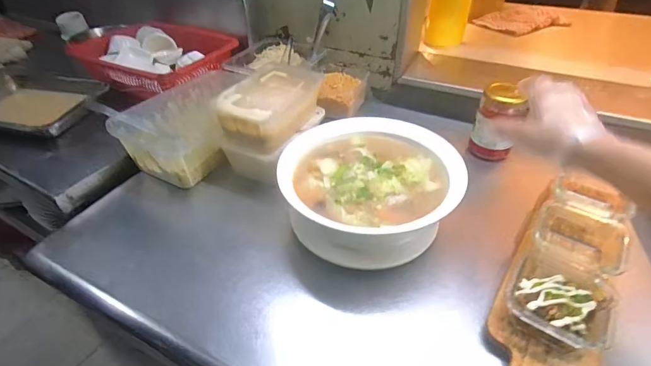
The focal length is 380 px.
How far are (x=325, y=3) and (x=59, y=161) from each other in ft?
1.746

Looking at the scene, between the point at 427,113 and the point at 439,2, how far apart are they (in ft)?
0.983

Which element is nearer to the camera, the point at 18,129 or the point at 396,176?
the point at 396,176

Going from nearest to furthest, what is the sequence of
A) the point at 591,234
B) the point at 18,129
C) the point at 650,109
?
the point at 591,234 → the point at 18,129 → the point at 650,109

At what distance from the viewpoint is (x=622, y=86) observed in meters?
0.693

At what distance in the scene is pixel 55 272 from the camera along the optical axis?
0.474 m

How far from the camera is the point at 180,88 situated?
0.675 metres

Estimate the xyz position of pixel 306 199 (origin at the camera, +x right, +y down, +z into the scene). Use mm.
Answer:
(-23, 20, 467)

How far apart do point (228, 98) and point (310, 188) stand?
0.199 m

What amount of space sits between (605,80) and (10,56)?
129.8cm

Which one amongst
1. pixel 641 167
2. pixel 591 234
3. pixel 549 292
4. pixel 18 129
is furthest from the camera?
pixel 18 129

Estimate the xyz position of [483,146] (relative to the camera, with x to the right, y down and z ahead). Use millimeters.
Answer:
(255, -60, 623)

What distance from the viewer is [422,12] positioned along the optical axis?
2.538ft

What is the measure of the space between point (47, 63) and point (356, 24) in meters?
0.832

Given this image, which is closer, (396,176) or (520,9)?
(396,176)

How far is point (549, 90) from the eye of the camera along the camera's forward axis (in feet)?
1.390

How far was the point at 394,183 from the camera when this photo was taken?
491mm

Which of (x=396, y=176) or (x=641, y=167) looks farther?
(x=396, y=176)

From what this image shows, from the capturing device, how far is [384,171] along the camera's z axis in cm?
51.2

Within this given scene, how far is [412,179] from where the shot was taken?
19.61 inches

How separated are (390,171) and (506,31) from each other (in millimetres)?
682

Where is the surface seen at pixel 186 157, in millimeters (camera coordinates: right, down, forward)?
(-213, -39, 577)

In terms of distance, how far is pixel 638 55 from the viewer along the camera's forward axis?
93.7 centimetres
